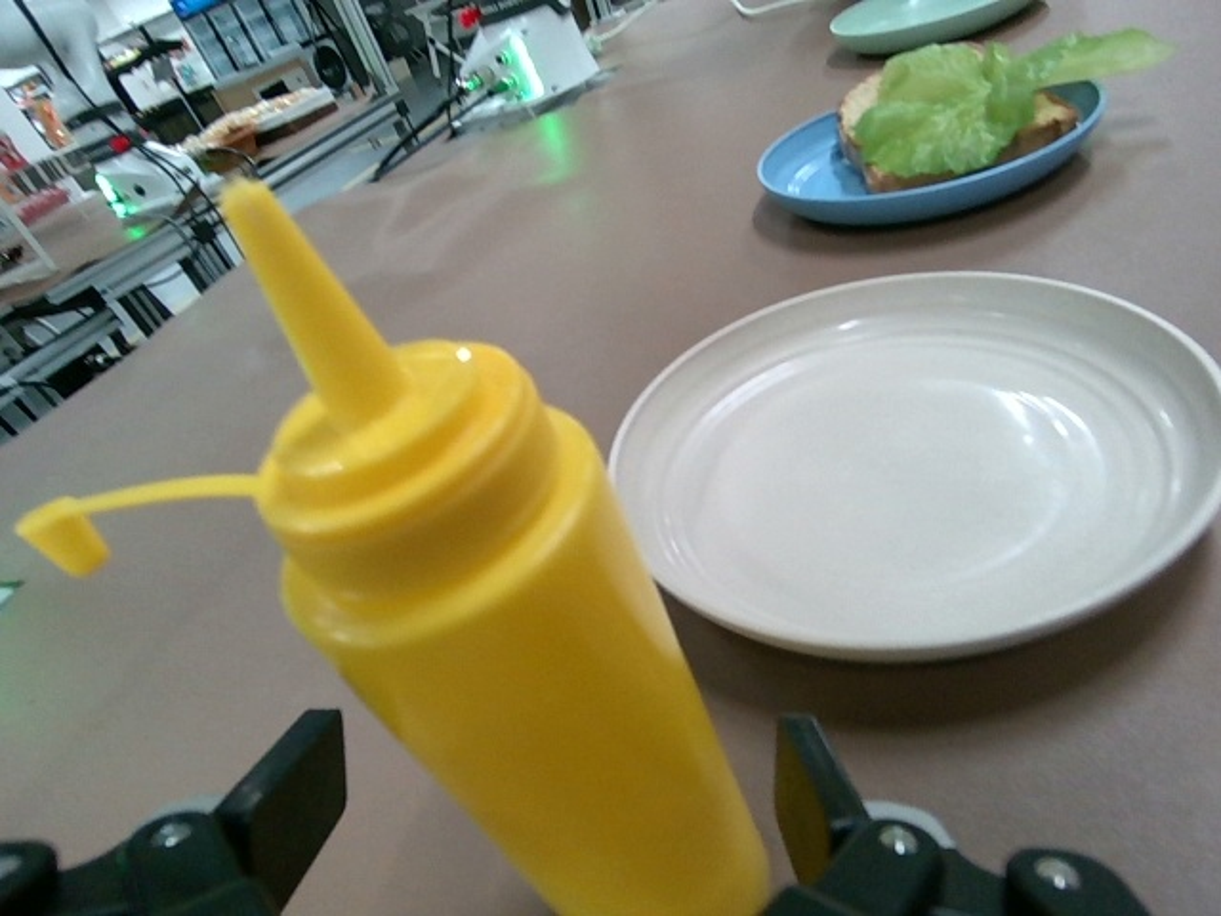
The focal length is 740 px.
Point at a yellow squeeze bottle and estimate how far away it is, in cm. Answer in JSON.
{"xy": [468, 577], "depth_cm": 8.9}
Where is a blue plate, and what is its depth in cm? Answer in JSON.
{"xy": [807, 176], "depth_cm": 51.1}
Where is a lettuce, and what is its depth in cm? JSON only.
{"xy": [951, 105], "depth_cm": 43.9}
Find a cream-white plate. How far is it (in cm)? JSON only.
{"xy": [922, 466], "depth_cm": 26.5}
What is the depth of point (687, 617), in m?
0.253
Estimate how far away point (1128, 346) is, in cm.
26.0
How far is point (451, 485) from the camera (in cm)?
8.3
